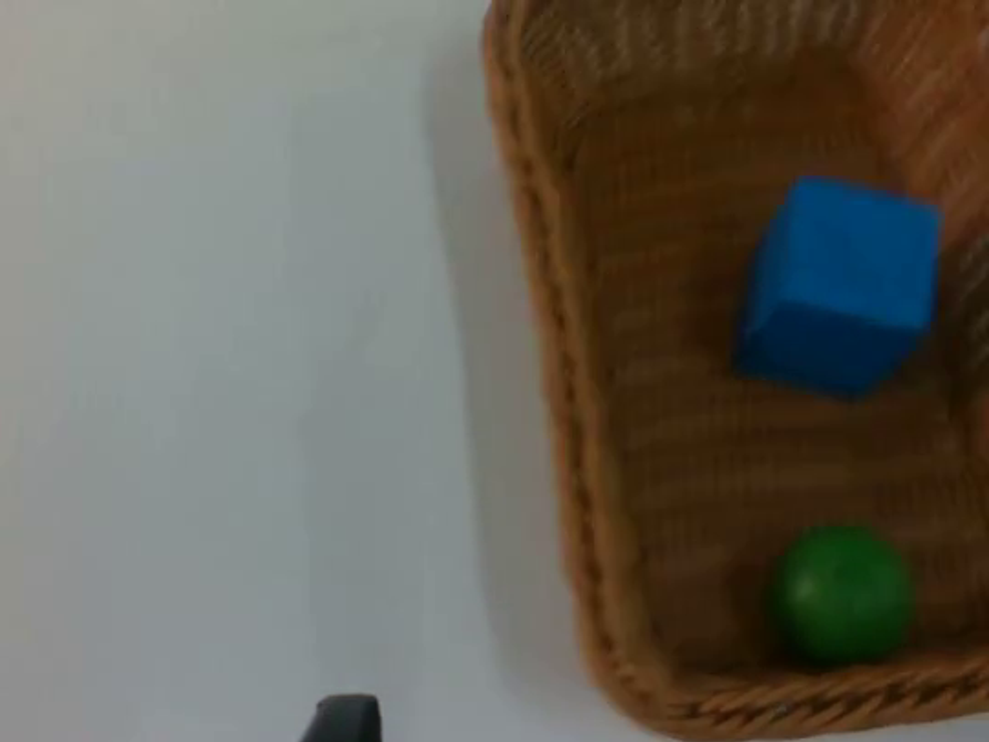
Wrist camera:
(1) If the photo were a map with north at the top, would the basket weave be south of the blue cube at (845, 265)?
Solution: No
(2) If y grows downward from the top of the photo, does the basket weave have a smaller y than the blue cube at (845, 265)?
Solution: Yes
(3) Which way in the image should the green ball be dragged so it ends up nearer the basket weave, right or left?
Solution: Left
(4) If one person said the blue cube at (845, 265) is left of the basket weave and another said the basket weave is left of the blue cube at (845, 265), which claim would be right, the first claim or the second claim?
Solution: The second claim
